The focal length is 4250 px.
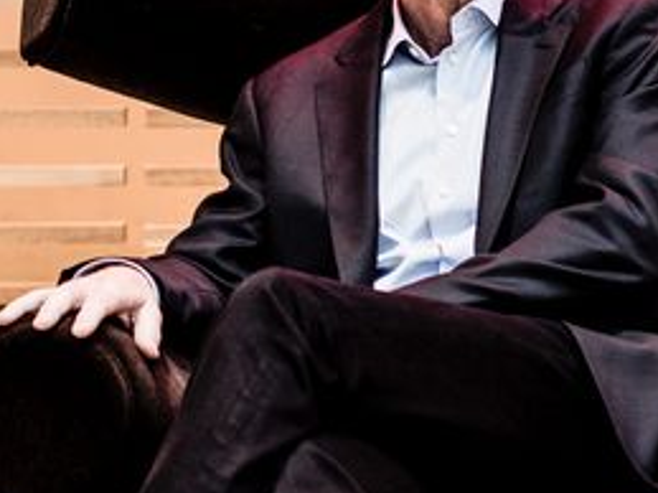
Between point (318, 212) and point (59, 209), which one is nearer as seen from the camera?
point (318, 212)

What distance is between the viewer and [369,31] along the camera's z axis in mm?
6011

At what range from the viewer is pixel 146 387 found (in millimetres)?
4956

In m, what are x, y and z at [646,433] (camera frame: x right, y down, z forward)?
(0.37, 0.22, 4.98)

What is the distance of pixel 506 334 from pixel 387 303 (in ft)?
0.69

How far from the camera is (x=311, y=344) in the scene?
467cm

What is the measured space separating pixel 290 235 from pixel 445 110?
27 centimetres

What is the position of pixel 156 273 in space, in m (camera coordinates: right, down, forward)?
(-0.22, 0.03, 5.33)

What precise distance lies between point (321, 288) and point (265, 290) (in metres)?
0.08

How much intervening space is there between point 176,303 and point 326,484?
833mm

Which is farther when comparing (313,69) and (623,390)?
(313,69)

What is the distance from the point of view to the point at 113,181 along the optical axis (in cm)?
892

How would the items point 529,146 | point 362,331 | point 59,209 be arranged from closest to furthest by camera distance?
point 362,331, point 529,146, point 59,209

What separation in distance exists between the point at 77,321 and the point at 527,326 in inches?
21.0

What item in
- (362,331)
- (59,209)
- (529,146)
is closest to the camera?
(362,331)

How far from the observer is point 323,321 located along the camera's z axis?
4.68 meters

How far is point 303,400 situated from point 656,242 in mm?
842

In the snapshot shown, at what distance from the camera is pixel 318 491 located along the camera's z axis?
450 cm

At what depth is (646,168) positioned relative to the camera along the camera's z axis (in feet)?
17.8

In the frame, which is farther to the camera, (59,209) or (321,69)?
(59,209)

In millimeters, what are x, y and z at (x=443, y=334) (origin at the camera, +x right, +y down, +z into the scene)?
(130, 99, 4817)

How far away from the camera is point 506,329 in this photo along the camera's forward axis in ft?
16.2

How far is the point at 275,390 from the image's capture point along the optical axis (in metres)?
4.58
